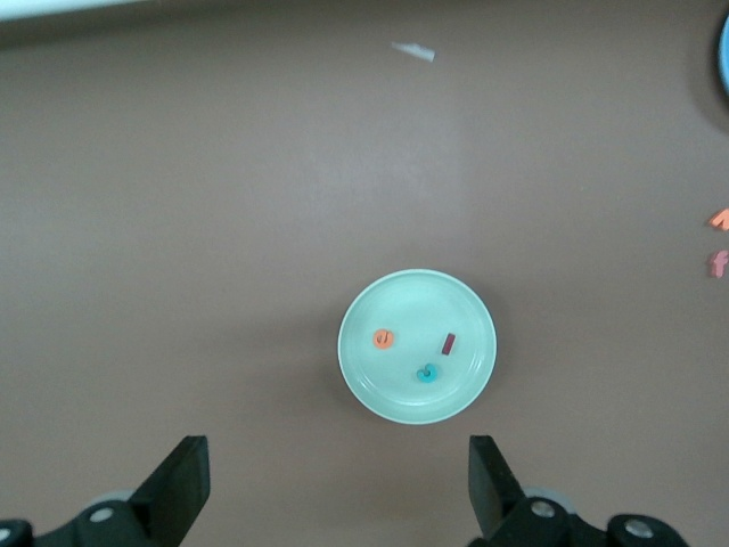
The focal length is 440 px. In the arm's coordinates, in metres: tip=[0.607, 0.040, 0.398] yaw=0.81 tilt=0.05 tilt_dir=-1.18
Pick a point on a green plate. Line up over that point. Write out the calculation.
Green plate: pixel (422, 307)
Spot straight below the gripper: (366, 286)
Gap right in the image ≈ 0.070 m
Gap up in the image ≈ -0.031 m
Image right, in the arm's axes = (cos(yaw), sin(yaw)) = (cos(0.81), sin(0.81)) = (0.689, 0.724)
Image up, in the arm's axes = (-sin(yaw), cos(yaw)) = (-0.724, 0.689)
Move = gap right × image right + gap up × image up = 0.070 × (0.689, 0.724) + (-0.031) × (-0.724, 0.689) = (0.071, 0.029) m
Target = tip + move = (0.607, 0.040) + (0.071, 0.029) = (0.678, 0.069) m
Length of the move = √(0.071² + 0.029²) = 0.077 m
Lined up before the move (within 0.02 m)? 0.077 ≥ 0.02, so no
